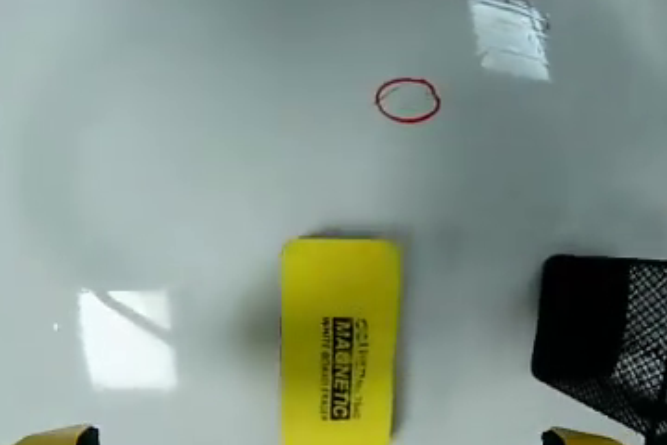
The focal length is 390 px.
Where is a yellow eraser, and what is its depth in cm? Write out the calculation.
Pixel: (341, 284)
Opposite edges: (282, 359), (393, 359)
Apparent size = 393 − 282 = 111 px
True size ≈ 4.7 cm
Depth = focal length × true size / apparent size = 390 × 4.7 / 111 = 16.5 cm
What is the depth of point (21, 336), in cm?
17.3
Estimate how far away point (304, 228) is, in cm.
18.3
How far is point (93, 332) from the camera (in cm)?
17.7
